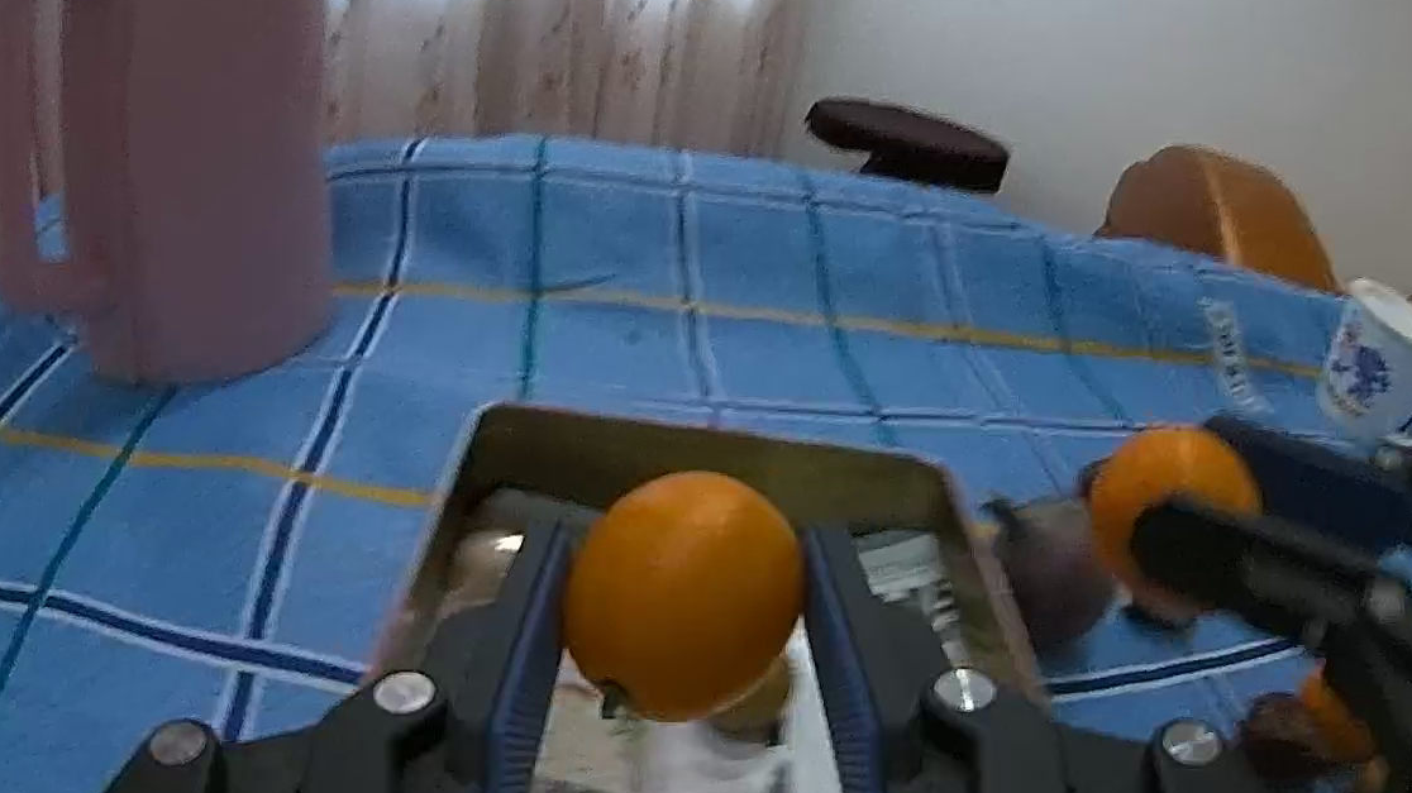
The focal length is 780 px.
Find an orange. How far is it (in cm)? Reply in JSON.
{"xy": [690, 578], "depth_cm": 10.3}
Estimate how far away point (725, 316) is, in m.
0.397
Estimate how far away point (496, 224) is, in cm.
40.4
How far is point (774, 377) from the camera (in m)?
0.359
